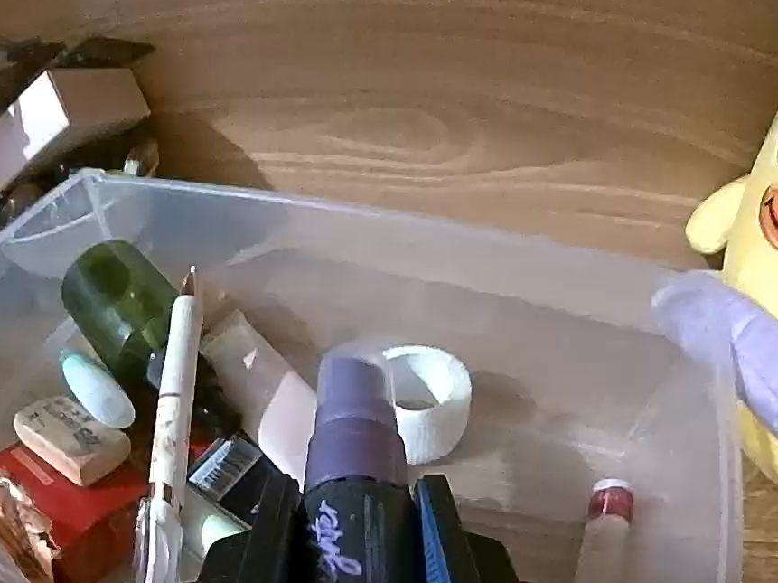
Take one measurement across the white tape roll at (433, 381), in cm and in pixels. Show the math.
True size ≈ 3.9 cm
Edge pixels: (422, 346), (445, 456)
Size in pixels = √((445 − 422)² + (456 − 346)²) = 112 px
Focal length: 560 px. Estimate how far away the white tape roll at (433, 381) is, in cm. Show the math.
Depth = focal length × true size ÷ size in pixels = 560 × 3.9 ÷ 112 = 19.5 cm
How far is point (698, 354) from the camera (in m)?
0.148
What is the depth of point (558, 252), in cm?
16.3
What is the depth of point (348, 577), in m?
0.098
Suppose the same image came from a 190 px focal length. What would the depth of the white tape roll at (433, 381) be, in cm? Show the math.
Depth = focal length × true size ÷ size in pixels = 190 × 3.9 ÷ 112 = 6.6 cm
